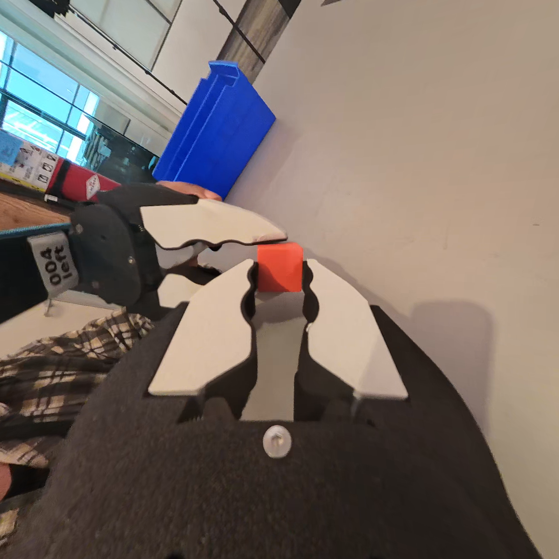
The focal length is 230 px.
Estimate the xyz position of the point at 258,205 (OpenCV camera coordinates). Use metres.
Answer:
(-0.036, -0.126, 0.398)

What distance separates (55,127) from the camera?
3495 millimetres

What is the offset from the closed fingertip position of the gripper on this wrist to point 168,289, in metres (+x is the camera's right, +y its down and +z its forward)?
(-0.077, 0.016, 0.020)

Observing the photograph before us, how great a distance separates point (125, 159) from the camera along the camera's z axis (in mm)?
3065

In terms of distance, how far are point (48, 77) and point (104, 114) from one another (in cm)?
64.7

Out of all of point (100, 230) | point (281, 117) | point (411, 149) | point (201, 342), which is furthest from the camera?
point (281, 117)

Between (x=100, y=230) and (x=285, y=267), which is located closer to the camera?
(x=285, y=267)

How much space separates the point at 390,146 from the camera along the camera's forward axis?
24.9 cm

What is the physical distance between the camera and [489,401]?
14.7cm

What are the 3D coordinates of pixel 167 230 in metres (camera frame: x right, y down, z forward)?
(-0.070, -0.031, 0.147)

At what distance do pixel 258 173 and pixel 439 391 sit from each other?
0.434m

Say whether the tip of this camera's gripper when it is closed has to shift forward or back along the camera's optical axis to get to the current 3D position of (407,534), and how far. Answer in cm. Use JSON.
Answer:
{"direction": "back", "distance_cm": 10.5}

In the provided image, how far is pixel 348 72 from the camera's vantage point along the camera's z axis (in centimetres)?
33.3

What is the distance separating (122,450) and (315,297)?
74 millimetres

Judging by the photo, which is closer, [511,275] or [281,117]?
[511,275]

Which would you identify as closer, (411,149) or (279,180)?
(411,149)

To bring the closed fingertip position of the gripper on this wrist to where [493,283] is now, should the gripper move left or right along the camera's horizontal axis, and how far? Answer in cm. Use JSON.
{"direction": "right", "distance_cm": 14.8}

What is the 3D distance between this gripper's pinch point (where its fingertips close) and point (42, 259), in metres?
0.142

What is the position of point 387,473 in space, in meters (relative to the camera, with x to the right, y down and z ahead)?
(0.021, 0.037, 0.045)

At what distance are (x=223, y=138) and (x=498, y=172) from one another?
0.392 metres

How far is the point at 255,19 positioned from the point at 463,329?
185.41 inches

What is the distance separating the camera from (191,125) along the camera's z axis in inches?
21.46

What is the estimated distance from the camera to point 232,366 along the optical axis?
6.9 centimetres

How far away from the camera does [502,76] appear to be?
0.194 meters

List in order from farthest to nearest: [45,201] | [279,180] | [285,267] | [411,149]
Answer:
[45,201], [279,180], [411,149], [285,267]

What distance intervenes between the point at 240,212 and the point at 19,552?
0.433 ft

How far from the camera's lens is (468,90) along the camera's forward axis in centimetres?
21.0
